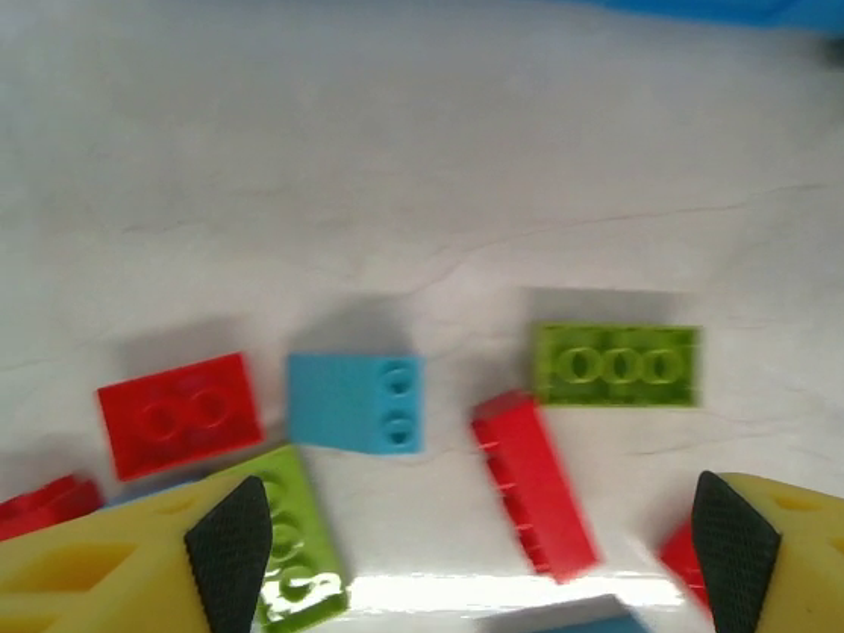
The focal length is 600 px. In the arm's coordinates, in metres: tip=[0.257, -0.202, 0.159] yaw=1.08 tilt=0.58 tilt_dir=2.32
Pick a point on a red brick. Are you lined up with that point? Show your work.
Red brick: at (534, 485)
Going straight down, the gripper lands at: (414, 417)
Gap right in the picture ≈ 0.042 m
Gap up in the picture ≈ -0.026 m
Picture right, in the arm's axes = (cos(yaw), sin(yaw)) = (cos(1.08), sin(1.08)) = (0.471, 0.882)
Picture up, in the arm's axes = (-sin(yaw), cos(yaw)) = (-0.882, 0.471)
Move = gap right × picture right + gap up × picture up = 0.042 × (0.471, 0.882) + (-0.026) × (-0.882, 0.471) = (0.043, 0.025) m
New position = tip + move = (0.257, -0.202) + (0.043, 0.025) = (0.300, -0.177) m
Length of the move = √(0.043² + 0.025²) = 0.050 m
Lined up (within 0.02 m)? 0.050 ≥ 0.02, so no
